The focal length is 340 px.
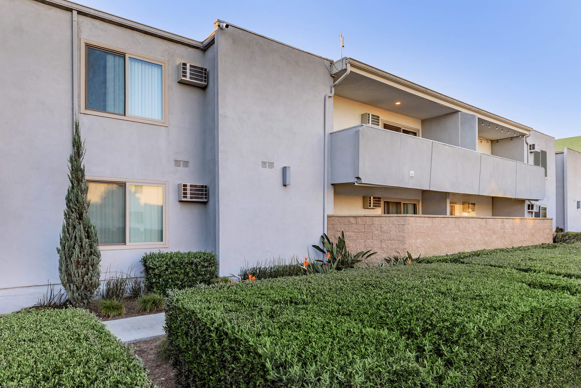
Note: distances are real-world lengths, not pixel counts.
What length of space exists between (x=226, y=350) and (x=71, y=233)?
493 centimetres

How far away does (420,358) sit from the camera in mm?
2227

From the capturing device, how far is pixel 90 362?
2238mm

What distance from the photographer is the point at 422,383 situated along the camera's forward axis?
6.61 ft

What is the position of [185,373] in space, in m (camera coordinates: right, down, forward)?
(-1.01, 1.71, 3.21)

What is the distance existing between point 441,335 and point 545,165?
2133cm

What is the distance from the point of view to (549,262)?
5.93 meters

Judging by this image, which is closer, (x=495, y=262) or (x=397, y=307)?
(x=397, y=307)

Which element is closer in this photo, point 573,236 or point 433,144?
point 433,144

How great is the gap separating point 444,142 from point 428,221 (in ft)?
20.9

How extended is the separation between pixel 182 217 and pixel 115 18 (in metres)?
4.69

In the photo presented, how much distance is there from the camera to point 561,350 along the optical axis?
330cm

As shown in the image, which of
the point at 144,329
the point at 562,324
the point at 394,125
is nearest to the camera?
the point at 562,324

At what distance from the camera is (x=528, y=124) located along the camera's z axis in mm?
17438

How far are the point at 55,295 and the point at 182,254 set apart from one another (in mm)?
2423

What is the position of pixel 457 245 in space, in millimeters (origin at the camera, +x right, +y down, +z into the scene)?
(4637, 1424, 9336)

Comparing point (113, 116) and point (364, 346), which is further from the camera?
point (113, 116)

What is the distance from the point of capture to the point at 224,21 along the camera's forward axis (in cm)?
809

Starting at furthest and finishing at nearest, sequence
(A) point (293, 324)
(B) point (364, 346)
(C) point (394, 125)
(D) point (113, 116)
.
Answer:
(C) point (394, 125) → (D) point (113, 116) → (A) point (293, 324) → (B) point (364, 346)

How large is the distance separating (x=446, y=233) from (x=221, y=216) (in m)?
6.04

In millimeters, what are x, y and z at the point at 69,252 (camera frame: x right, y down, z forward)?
(-3956, 1052, 6016)

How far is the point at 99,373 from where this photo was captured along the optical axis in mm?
2125

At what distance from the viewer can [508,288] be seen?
391cm
